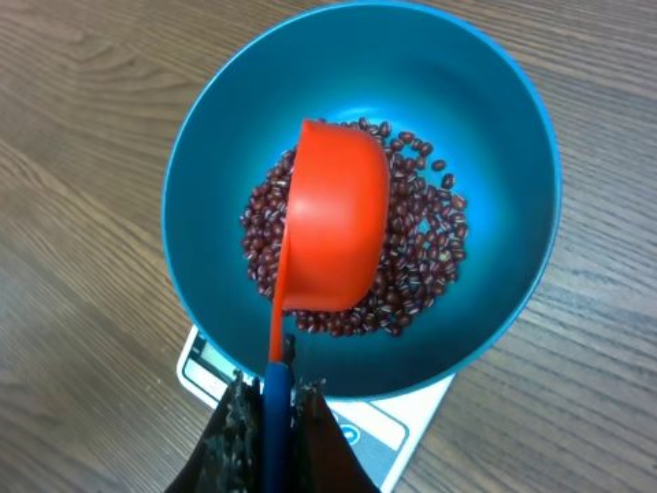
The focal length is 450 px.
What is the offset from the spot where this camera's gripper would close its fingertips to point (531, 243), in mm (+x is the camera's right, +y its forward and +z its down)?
(85, 79, -36)

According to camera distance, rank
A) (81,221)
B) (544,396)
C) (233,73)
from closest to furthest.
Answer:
1. (233,73)
2. (544,396)
3. (81,221)

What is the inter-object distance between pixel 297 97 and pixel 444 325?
13.9cm

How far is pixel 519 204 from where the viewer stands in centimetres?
19.1

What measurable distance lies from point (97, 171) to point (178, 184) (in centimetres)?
18.3

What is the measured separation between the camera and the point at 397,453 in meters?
0.243

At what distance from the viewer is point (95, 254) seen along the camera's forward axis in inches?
13.38

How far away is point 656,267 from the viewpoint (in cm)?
24.0

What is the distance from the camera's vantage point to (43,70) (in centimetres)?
38.3

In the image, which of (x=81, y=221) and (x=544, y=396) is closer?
(x=544, y=396)

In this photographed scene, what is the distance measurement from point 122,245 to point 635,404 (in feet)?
1.109

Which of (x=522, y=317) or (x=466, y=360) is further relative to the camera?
(x=522, y=317)

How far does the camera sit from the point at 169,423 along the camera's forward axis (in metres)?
0.303

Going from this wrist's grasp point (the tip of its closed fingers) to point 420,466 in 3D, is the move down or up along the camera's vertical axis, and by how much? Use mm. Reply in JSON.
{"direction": "down", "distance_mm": 90}

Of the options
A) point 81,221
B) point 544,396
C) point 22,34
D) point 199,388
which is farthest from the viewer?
point 22,34

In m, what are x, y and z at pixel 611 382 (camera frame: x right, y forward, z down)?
(0.143, 0.239, 0.069)

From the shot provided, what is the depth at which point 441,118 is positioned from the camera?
228 mm

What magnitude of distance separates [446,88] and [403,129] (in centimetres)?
3.6

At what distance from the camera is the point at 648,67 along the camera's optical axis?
0.253m

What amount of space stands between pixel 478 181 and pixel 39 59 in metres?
0.405

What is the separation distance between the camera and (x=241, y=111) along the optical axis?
22.6 cm

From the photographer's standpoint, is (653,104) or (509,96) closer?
(509,96)

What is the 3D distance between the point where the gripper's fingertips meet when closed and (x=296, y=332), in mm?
136

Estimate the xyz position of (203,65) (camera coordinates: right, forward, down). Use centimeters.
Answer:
(-9.7, 33.4, -14.0)

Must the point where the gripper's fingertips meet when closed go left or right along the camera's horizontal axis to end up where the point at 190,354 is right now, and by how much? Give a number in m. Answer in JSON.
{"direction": "left", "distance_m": 0.082}

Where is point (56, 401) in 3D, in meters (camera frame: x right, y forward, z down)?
(-0.215, 0.332, 0.123)

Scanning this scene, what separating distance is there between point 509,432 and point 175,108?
31.2 cm
